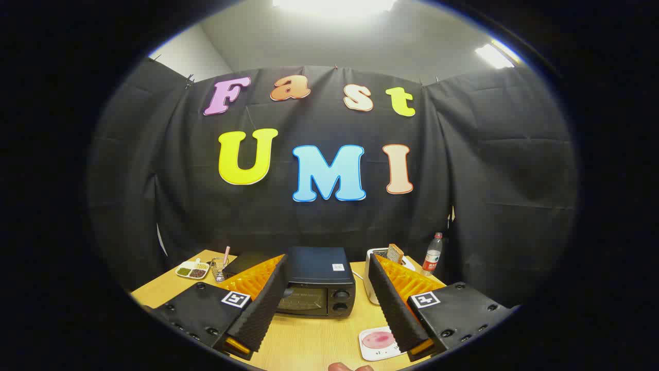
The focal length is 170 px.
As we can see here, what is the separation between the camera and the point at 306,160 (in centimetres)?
77.3

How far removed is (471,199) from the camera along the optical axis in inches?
27.11

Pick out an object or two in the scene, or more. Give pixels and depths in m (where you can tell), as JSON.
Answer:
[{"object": "little wire basket", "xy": [220, 268]}, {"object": "table", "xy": [309, 340]}, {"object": "bottle", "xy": [433, 254], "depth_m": 0.543}, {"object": "shut toaster oven", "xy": [319, 282], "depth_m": 0.315}, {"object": "bread slice", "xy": [395, 253], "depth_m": 0.489}]

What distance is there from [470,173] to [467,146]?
0.200m

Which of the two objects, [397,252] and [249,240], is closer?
[397,252]

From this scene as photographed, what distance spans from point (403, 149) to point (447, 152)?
12.52 inches

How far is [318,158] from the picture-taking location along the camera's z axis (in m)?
0.784

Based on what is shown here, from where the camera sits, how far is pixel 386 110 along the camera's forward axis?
87.0 cm

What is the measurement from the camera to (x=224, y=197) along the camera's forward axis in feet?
2.245

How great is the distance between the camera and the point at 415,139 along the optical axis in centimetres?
87.2

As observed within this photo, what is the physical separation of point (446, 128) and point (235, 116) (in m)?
1.281

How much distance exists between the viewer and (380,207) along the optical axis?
83.4 centimetres

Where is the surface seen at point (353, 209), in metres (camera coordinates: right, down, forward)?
(0.097, 0.121, 0.808)

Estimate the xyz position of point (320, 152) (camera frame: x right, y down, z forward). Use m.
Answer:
(-0.067, -0.198, 0.786)

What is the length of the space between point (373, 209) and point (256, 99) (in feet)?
3.107

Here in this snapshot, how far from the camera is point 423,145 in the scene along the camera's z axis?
2.822 feet

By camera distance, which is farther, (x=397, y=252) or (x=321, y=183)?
(x=321, y=183)
